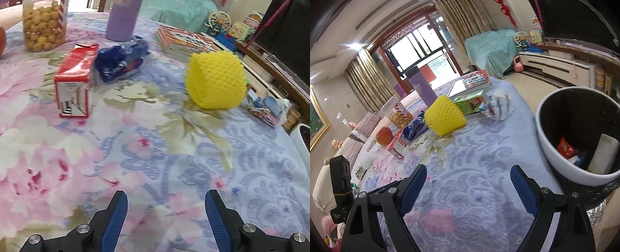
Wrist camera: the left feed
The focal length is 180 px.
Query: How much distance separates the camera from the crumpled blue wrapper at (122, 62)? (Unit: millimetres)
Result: It's 221 millimetres away.
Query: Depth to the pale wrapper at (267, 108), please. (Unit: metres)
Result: Its depth is about 0.253 metres.
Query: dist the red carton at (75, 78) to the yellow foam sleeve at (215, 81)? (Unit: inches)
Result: Just about 6.7 inches.
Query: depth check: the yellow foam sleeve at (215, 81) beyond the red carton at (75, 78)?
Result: yep
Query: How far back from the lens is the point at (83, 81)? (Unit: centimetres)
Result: Roughly 15.7 centimetres from the viewpoint.
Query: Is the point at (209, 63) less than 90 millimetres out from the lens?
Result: nope
